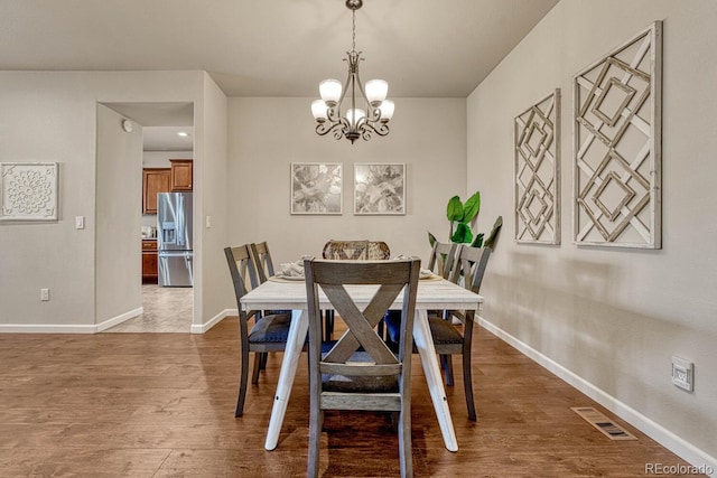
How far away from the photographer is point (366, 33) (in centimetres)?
312

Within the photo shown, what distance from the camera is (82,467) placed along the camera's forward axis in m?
1.68

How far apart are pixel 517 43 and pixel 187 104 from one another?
316 cm

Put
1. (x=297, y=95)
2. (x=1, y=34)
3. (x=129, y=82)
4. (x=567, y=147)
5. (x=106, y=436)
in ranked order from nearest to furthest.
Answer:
(x=106, y=436)
(x=567, y=147)
(x=1, y=34)
(x=129, y=82)
(x=297, y=95)

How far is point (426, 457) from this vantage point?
176 centimetres

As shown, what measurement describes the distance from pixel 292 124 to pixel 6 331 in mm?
3667

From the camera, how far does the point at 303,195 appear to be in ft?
15.2

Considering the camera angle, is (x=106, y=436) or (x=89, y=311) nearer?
(x=106, y=436)

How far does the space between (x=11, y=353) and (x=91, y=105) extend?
239 centimetres

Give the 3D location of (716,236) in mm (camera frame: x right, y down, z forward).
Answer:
(1433, -9, 1559)

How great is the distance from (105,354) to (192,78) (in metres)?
2.67

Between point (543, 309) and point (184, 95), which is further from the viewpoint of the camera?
point (184, 95)

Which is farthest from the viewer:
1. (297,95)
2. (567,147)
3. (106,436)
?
(297,95)

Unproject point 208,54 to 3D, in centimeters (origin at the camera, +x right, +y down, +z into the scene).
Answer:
(-135, -167, 352)

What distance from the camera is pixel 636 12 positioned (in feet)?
6.46

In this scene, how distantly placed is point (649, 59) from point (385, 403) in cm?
200

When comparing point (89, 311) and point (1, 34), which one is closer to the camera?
point (1, 34)

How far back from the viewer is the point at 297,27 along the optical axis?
3.04 metres

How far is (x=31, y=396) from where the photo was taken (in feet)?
7.82

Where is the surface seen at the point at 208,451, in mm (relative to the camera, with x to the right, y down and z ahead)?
(-690, 981, 1795)

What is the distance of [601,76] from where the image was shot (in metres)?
2.20

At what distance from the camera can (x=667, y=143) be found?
1783mm

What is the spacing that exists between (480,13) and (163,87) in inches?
119
